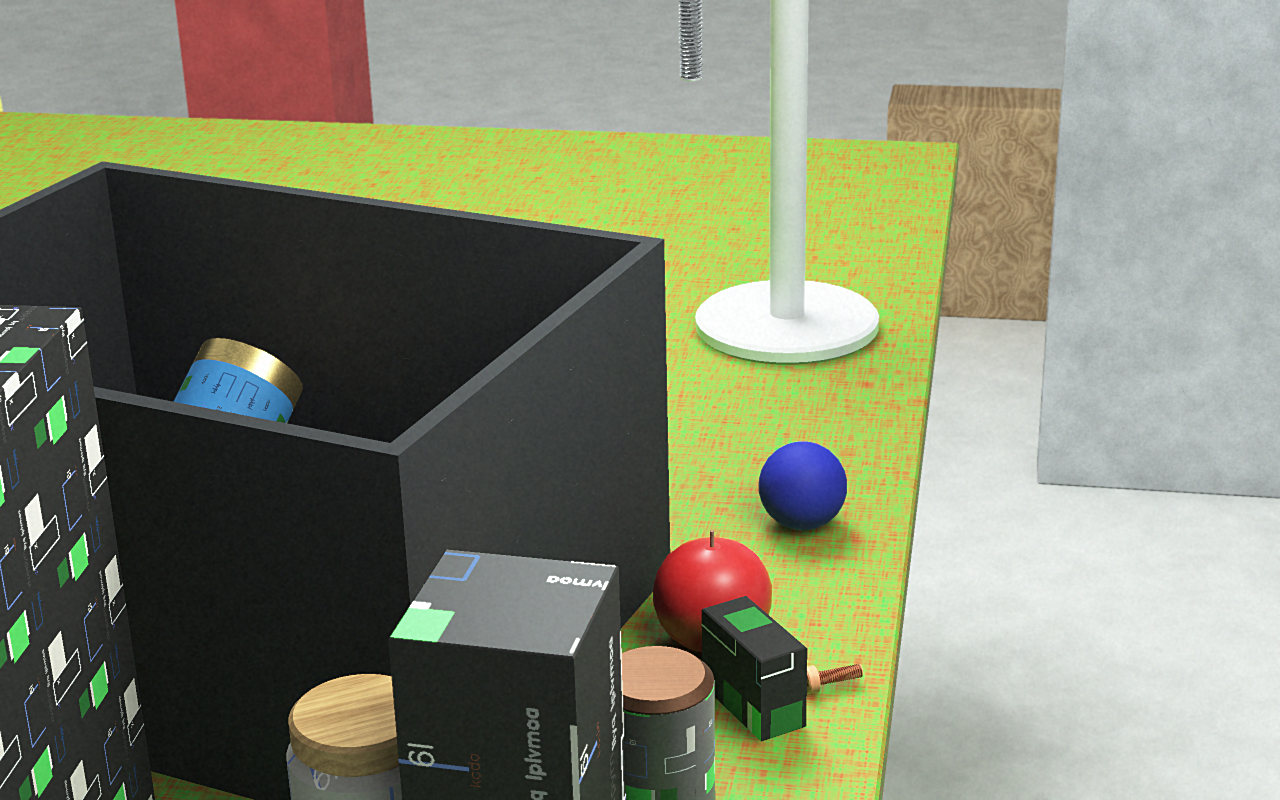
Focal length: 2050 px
Q: Which one is less deep in the scene, the ball located at [802, 485] or the box located at [755, 667]? Reply in plain English.
A: Looks like the box.
Q: From this vantage point, how far off is the bolt located at [831, 676]? Roughly is fine. Reply in plain English.
A: Around 1145 millimeters.
Q: Work out how far the jar located at [345, 741] is from the camera's viewpoint. Roughly is fine. Reply in plain English.
A: That's 857 millimeters.
Q: How far back from the lens is the point at [337, 655]? Roughly is fine. Reply in plain English.
A: Around 1001 millimeters.
Q: What's farther from the viewpoint: the point at [295, 321] or the point at [1191, 510]? Reply in plain English.
A: Farther: the point at [1191, 510]
Q: In the actual world, the bolt located at [831, 676] is how far from the ball located at [802, 485]? Roughly is fine. Reply in plain English.
A: Just about 172 millimeters.
Q: Report the depth value at the point at [965, 378]. Roughly is fine. Reply in plain English.
A: 3191 millimeters or so.
Q: Depth to the point at [609, 331], please. Roughly is fine. Reply in plain English.
A: I'd say 1130 millimeters.
